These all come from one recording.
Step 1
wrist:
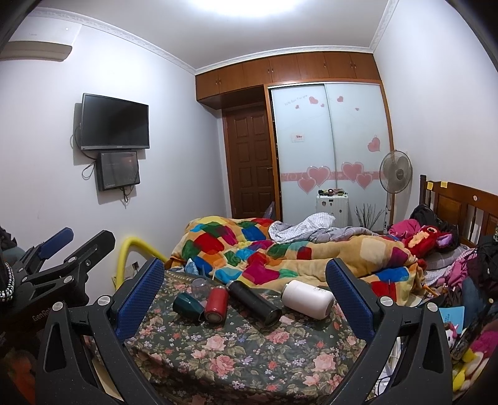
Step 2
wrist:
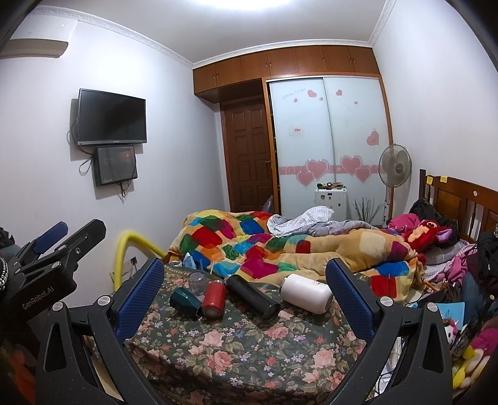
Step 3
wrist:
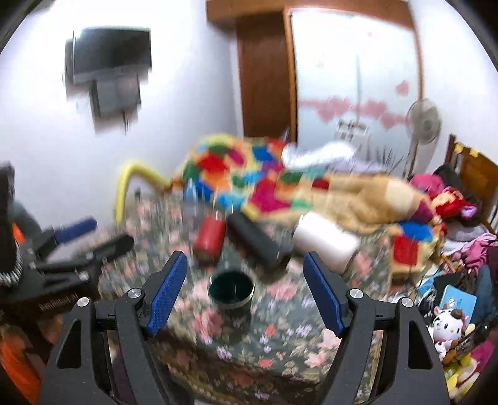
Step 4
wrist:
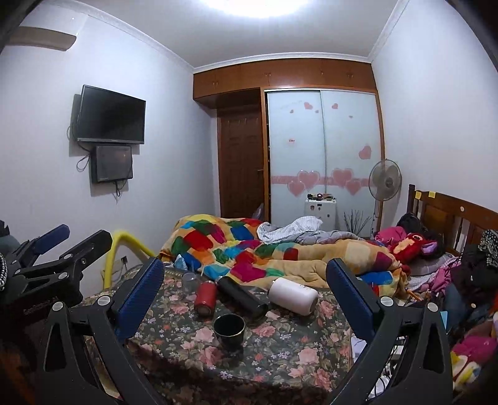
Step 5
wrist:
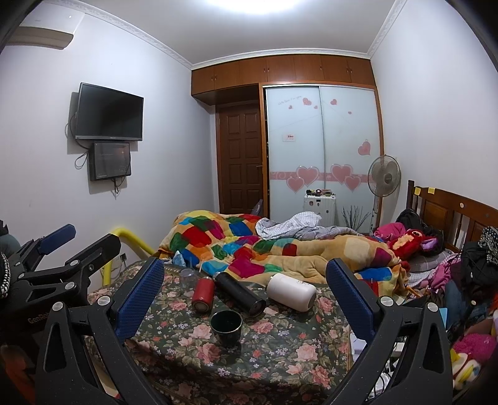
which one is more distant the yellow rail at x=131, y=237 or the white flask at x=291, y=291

The yellow rail

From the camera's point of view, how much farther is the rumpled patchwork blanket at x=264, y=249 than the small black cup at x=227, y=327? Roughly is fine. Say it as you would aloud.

Sixty-five centimetres

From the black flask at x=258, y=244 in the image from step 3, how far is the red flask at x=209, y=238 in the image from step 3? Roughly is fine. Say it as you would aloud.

Eleven centimetres

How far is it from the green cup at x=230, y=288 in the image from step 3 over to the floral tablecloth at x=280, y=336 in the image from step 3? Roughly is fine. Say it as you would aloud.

Twelve centimetres

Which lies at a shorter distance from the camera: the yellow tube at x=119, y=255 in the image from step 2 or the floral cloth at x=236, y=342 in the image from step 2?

The floral cloth

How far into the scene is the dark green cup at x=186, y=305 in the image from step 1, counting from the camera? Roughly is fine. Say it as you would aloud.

Forty-eight centimetres

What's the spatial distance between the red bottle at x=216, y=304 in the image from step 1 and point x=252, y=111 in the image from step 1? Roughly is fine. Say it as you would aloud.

Two hundred ninety-eight centimetres

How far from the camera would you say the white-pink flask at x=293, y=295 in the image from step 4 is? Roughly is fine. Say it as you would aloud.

Forty-seven centimetres

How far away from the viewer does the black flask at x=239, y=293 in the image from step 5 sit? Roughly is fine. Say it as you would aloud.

Fifty centimetres

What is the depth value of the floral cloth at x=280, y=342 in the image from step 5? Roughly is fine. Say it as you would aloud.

Thirty-eight centimetres

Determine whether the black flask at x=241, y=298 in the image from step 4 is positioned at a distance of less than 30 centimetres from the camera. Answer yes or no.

No

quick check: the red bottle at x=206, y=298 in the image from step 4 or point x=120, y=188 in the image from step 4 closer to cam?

The red bottle at x=206, y=298 in the image from step 4

